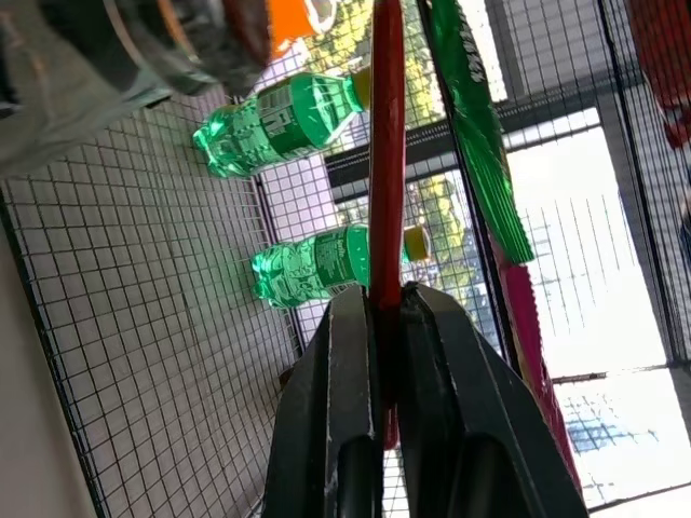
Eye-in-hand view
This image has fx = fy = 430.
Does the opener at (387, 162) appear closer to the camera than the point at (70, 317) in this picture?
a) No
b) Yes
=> b
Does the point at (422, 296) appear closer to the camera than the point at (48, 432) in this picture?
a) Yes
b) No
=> a
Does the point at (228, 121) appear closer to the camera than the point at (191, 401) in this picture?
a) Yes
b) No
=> b
